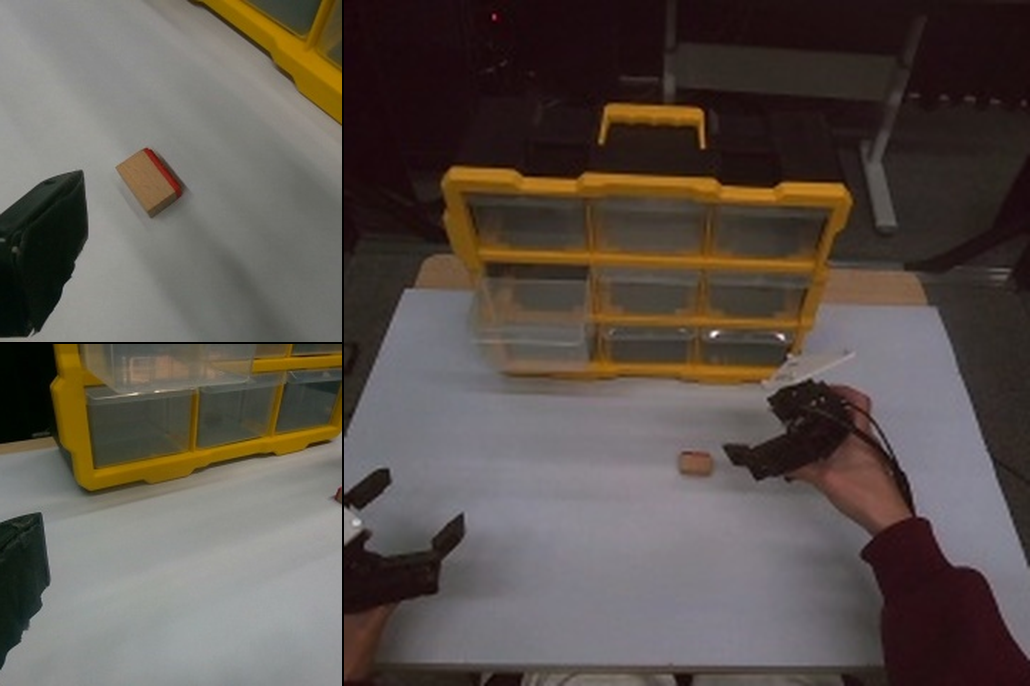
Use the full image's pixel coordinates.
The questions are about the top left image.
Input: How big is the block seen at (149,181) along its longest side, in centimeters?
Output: 4
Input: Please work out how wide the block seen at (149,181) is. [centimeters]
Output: 3
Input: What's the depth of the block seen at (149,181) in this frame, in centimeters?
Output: 18
